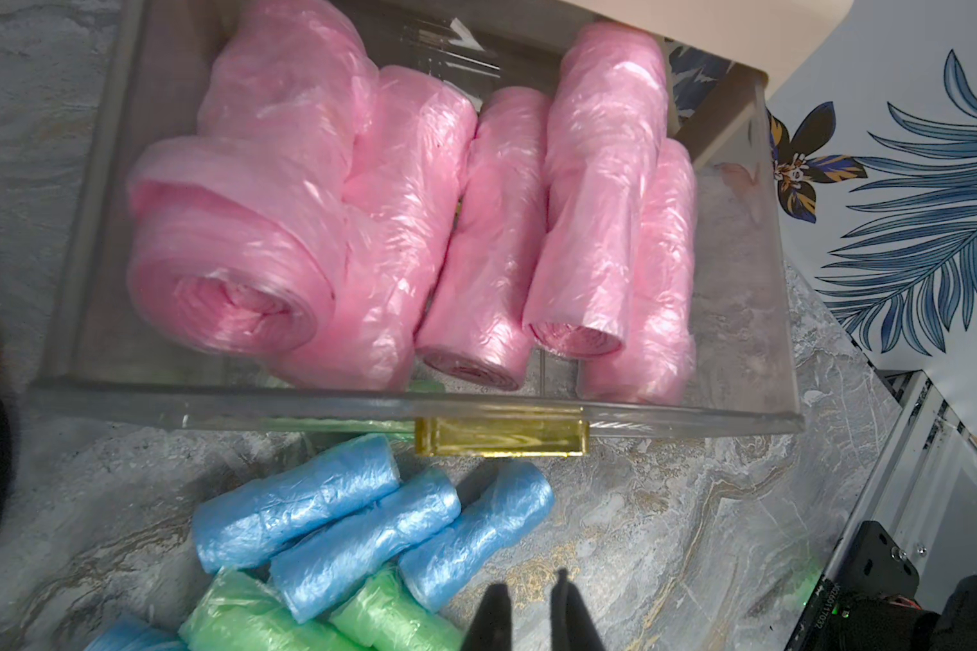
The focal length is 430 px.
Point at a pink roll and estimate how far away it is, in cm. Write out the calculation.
Pixel: (610, 105)
Endpoints: (547, 181), (641, 199)
Size in pixels = √((641 - 547)² + (199 - 181)²) = 96 px
Real size ≈ 3.1 cm
Distance = focal length · real size / size in pixels = 430 · 3.1 / 96 = 13.9 cm
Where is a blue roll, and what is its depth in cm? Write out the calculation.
Pixel: (246, 525)
Endpoints: (282, 473), (308, 532)
Size in pixels = √((308 - 282)² + (532 - 473)²) = 64 px
Real size ≈ 3.4 cm
Distance = focal length · real size / size in pixels = 430 · 3.4 / 64 = 22.8 cm
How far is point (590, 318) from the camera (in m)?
0.12
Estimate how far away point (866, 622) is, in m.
0.35
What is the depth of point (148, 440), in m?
0.25
